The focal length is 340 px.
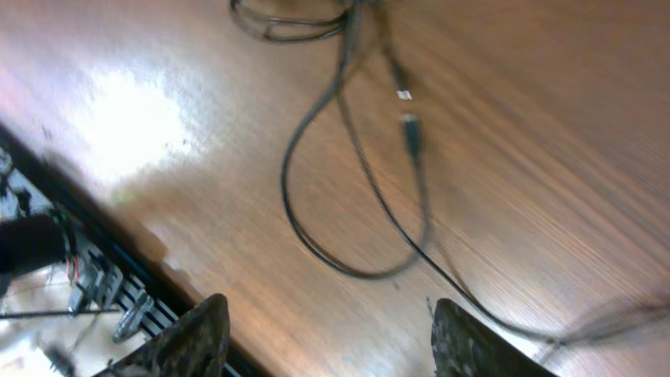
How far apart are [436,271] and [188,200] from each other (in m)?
0.249

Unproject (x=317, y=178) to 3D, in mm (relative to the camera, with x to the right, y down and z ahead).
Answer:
(-15, -9, 297)

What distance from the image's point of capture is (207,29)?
30.2 cm

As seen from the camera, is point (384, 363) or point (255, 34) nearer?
point (255, 34)

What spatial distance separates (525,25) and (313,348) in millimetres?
323

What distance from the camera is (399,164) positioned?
0.889ft

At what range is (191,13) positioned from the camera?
305 mm

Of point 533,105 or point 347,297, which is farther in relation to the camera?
point 347,297

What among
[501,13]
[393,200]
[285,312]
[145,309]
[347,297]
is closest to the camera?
[501,13]

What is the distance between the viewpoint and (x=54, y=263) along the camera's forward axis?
370 millimetres

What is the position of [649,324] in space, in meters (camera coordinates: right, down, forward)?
(0.217, 0.094, 0.236)

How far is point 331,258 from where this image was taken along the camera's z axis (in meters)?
0.309

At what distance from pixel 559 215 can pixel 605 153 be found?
5.0 centimetres

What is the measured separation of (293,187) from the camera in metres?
0.307

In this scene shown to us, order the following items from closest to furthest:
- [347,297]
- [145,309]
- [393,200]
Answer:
[393,200] < [347,297] < [145,309]

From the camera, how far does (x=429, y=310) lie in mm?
288

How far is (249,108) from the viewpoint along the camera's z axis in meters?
0.305

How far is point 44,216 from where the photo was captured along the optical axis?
371 millimetres

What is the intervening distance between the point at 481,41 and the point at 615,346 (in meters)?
0.238

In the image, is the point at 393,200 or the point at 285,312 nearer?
the point at 393,200

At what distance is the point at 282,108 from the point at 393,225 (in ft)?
0.446

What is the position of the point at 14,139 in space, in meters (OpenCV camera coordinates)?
(-0.402, -0.062, 0.425)

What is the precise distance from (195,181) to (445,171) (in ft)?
0.780
